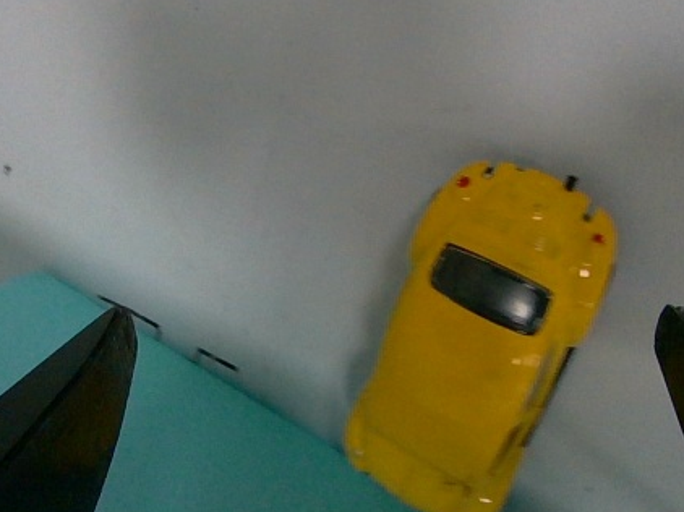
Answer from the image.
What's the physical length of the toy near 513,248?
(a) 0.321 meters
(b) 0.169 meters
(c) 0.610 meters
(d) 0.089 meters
d
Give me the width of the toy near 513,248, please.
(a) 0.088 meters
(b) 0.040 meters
b
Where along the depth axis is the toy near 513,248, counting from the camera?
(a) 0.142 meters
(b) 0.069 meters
a
